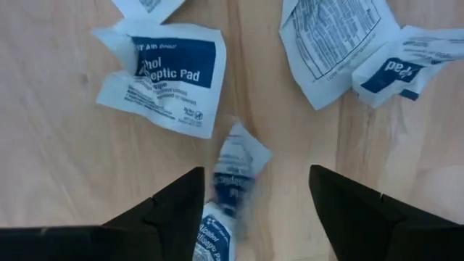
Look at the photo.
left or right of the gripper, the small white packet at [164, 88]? I'd say left.
